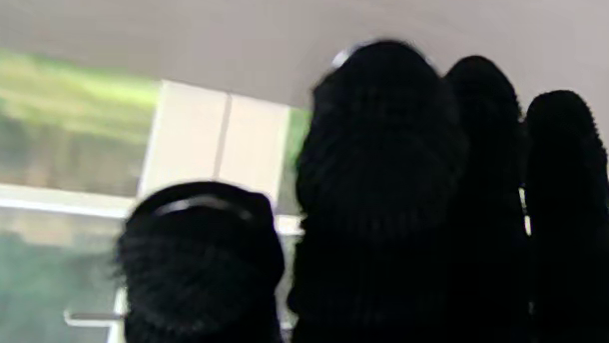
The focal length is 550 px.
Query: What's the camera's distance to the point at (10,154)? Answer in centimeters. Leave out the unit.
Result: 36.5
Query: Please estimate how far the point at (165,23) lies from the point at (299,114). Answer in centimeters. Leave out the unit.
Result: 13.8
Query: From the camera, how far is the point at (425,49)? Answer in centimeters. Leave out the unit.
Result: 25.0
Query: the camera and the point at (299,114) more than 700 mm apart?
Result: No.
